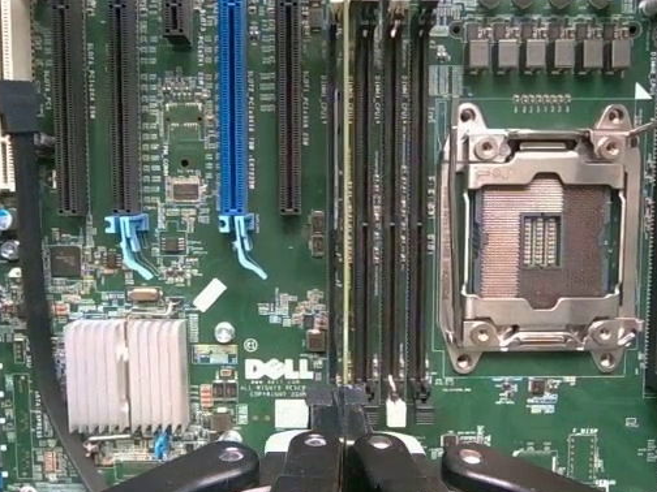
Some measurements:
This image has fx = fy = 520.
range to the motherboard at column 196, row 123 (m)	0.19
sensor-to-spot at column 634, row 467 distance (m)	0.21
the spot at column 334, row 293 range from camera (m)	0.20
